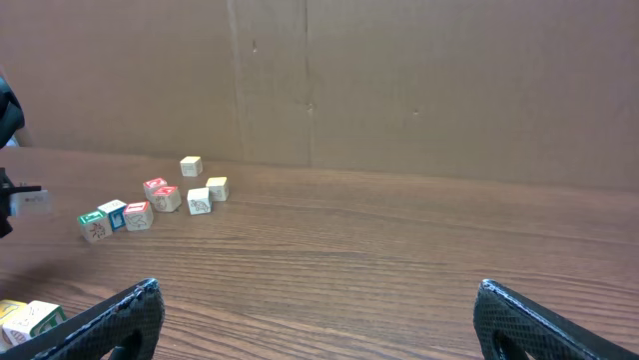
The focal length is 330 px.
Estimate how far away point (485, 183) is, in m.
0.57
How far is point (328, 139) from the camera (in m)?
0.62
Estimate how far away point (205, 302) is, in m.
0.34
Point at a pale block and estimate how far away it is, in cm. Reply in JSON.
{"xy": [138, 213], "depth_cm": 45.4}
